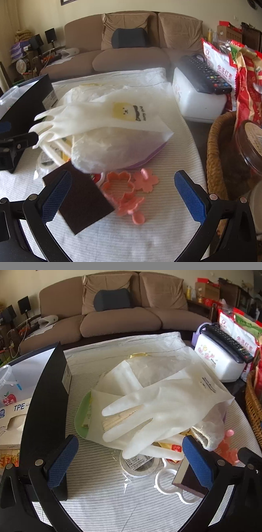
The spot at pixel (x=223, y=129) sits 0.20 m from the camera.
The direct distance between the spot at pixel (x=177, y=83) and the pink flower-shaped plastic cutters at pixel (x=128, y=189) works out to 0.29 m.
In this image, the depth of the pink flower-shaped plastic cutters at pixel (x=128, y=189) is roughly 0.19 m.
Comparing the spot at pixel (x=168, y=44) with the spot at pixel (x=102, y=235), the nearer to the camera is the spot at pixel (x=102, y=235).
In this image, the depth of the spot at pixel (x=45, y=191) is roughly 0.06 m.
From the camera, the spot at pixel (x=177, y=83) is more distant than the spot at pixel (x=90, y=122) by 0.13 m.
